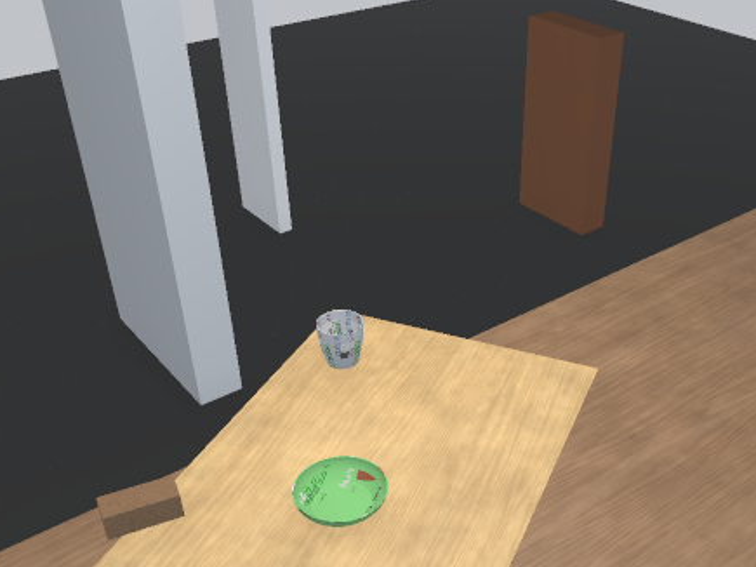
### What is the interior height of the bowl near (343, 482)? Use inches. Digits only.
0.8

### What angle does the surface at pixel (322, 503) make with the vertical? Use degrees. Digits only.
90

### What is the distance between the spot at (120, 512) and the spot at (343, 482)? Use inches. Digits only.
8.6

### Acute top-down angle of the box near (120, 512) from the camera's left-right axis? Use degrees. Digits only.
22

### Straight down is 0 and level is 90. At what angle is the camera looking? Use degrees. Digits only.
59

